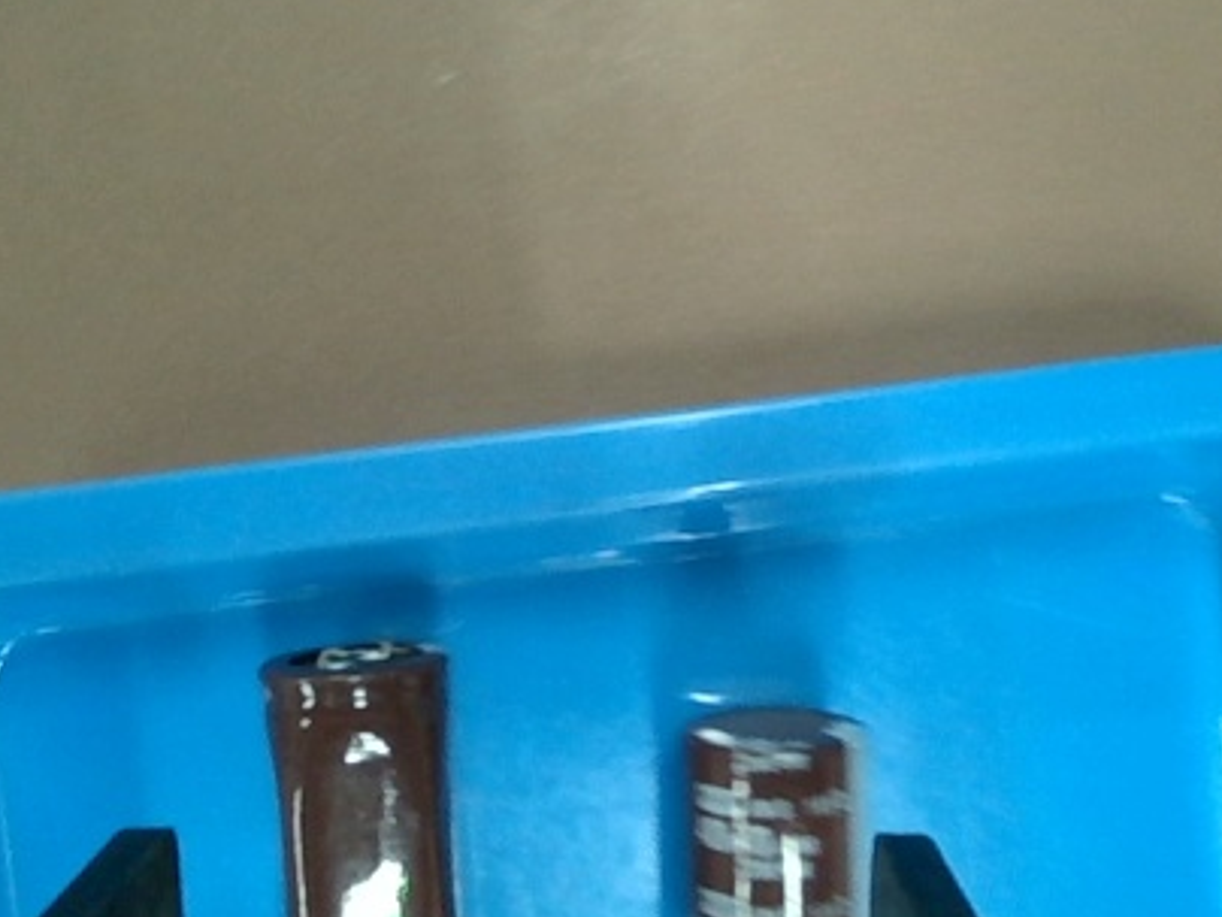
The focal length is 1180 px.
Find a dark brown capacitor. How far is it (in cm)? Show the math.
Position in the image: (358, 712)
Opposite edges: (284, 864), (450, 855)
Span in the image = √((450 - 284)² + (864 - 855)²) = 166 px
Real span ≈ 2.4 cm
Depth = focal length · real span / span in the image = 1180 · 2.4 / 166 = 17.1 cm
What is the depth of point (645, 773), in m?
0.203
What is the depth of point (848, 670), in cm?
20.4
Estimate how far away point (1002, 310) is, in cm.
20.6
